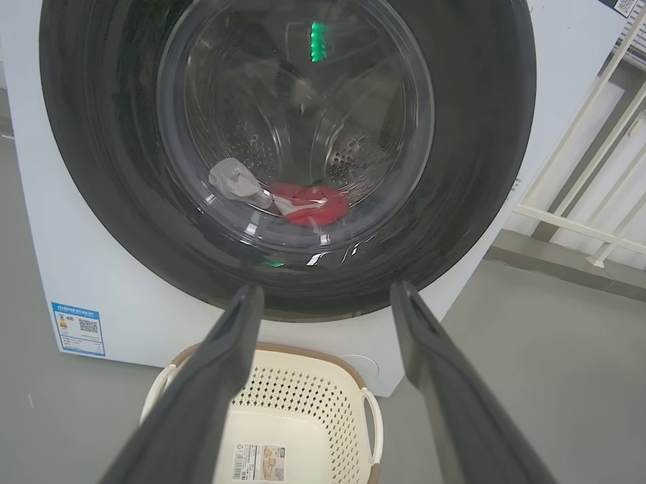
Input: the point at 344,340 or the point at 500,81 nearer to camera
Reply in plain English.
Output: The point at 500,81 is nearer.
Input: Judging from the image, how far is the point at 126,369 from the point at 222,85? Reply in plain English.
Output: It comes to 0.468 m.
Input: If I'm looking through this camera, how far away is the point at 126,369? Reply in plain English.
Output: Looks like 0.538 m.
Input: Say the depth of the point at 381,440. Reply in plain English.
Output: The camera is 0.442 m from the point at 381,440.
